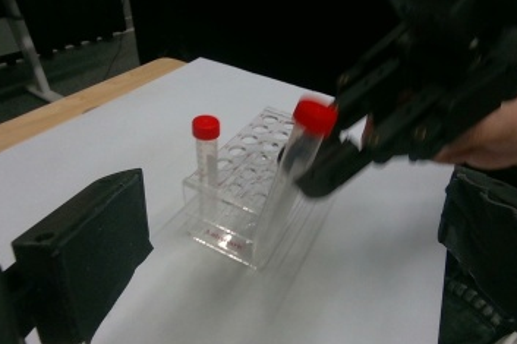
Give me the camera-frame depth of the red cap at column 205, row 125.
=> 23.5 centimeters
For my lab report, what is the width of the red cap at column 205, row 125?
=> 1.9 centimeters
